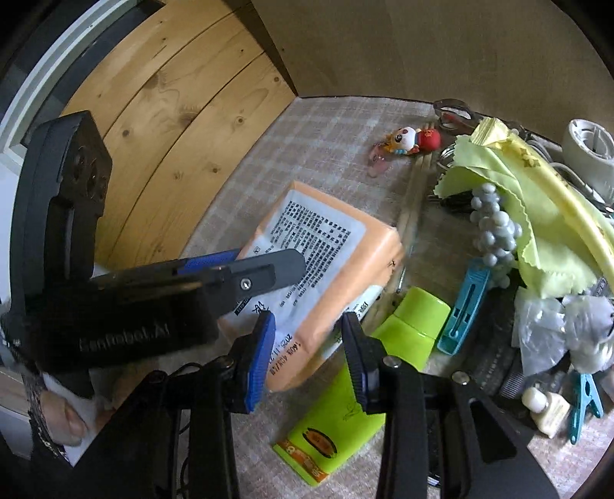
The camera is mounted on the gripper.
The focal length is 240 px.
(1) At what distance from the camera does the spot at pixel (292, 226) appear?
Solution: roughly 5.4 in
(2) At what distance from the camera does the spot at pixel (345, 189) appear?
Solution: roughly 7.5 in
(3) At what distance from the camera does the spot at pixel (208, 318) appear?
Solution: roughly 2.7 in
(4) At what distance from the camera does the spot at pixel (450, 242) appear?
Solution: roughly 5.3 in
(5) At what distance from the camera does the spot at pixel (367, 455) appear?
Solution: roughly 4.2 in
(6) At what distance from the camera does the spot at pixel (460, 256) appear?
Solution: roughly 5.0 in
